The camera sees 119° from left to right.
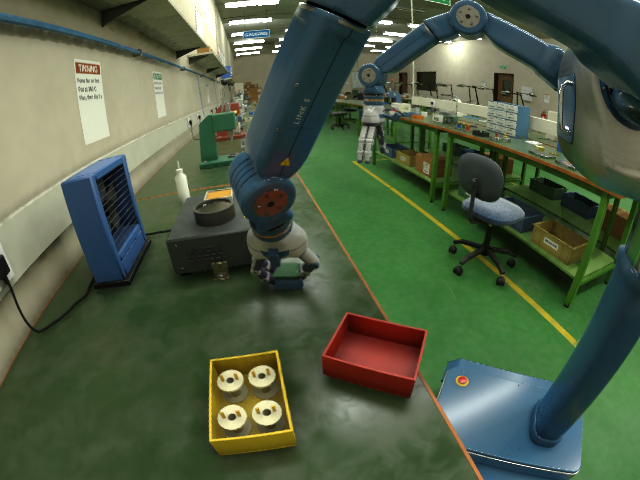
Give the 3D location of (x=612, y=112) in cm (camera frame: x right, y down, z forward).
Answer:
(40.6, -17.7, 26.2)

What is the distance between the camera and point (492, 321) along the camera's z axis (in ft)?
4.87

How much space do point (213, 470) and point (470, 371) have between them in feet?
3.16

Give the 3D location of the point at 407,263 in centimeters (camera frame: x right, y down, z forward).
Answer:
(60.2, 16.2, 205.7)

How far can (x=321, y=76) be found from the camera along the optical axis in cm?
25.5

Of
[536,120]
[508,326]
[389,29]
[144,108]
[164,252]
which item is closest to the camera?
[164,252]

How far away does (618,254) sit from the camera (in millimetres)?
450

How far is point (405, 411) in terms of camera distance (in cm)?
32.4

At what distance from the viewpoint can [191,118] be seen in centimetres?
253.1

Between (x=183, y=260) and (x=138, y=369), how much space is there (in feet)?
0.82

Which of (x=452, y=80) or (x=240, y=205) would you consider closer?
(x=240, y=205)

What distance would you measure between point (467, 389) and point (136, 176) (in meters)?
1.60

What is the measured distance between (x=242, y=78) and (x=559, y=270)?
17171mm

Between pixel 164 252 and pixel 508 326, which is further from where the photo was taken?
pixel 508 326

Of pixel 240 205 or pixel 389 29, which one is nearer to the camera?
pixel 240 205

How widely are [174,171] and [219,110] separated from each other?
0.92 m

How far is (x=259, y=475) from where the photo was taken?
25.8 cm

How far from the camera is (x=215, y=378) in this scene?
35.3 cm

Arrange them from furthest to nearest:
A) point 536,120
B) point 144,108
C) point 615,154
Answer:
point 536,120, point 144,108, point 615,154

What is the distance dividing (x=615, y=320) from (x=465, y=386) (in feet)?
1.91

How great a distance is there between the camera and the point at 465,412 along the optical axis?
793 mm

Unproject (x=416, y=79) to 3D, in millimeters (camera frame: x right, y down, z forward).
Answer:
(4964, -8257, 13832)

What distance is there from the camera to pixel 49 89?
531 millimetres
